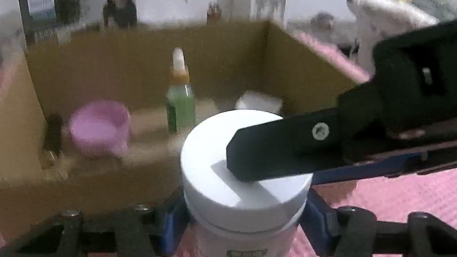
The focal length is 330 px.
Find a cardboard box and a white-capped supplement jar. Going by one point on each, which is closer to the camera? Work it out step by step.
Cardboard box: at (232, 58), depth ≈ 42.8 cm
White-capped supplement jar: at (245, 224), depth ≈ 10.7 cm
Compare the depths: 10.7 < 42.8
Answer: white-capped supplement jar
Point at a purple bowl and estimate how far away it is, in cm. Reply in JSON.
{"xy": [100, 128], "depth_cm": 36.6}
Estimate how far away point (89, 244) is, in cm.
8.7
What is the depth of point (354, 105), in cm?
7.6
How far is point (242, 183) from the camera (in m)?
0.109
